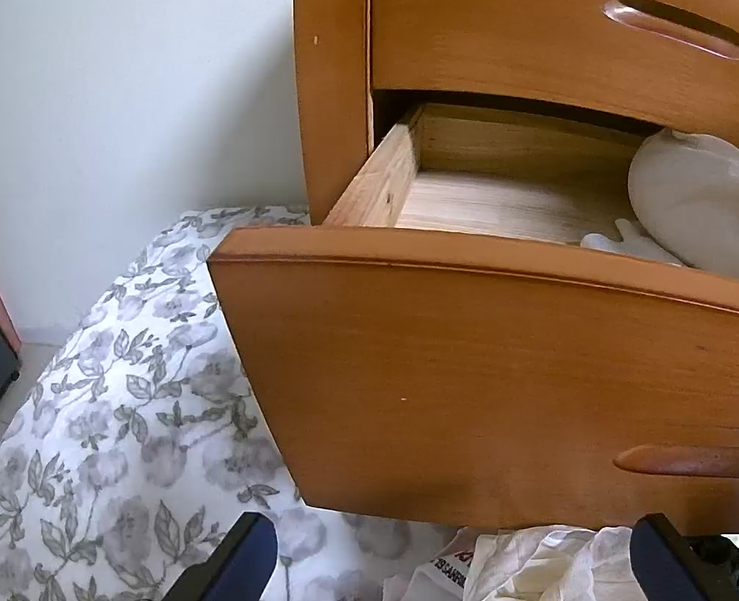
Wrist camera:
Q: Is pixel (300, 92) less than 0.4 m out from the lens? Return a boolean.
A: True
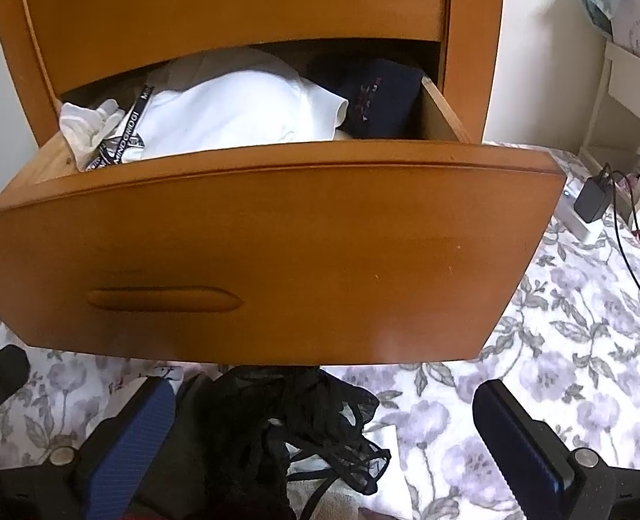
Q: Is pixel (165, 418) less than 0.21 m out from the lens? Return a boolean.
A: True
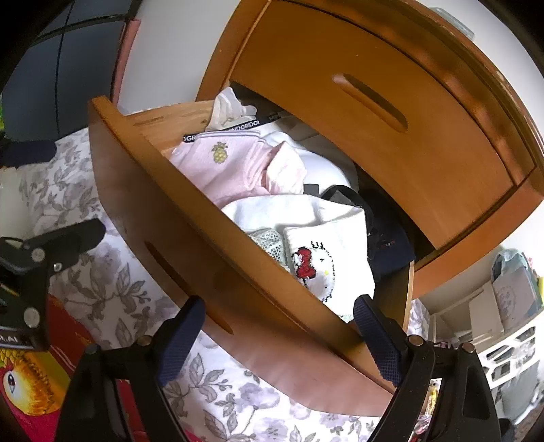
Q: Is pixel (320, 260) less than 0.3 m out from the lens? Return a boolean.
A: True
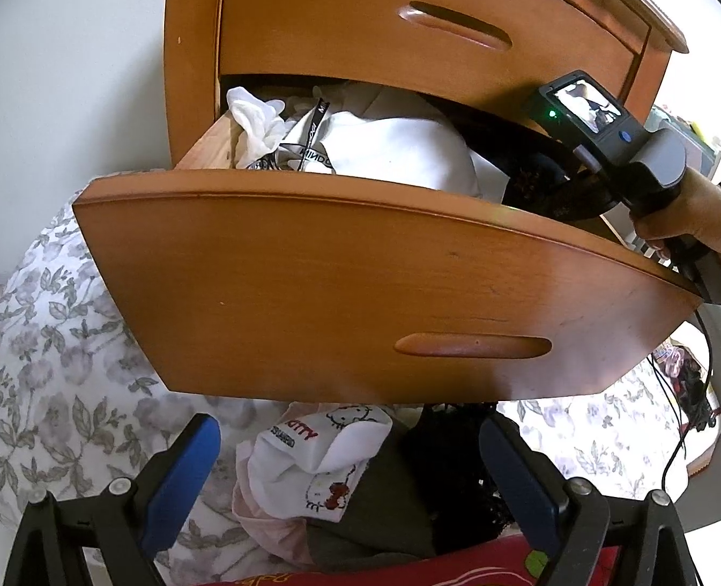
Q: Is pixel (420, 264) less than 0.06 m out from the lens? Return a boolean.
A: False
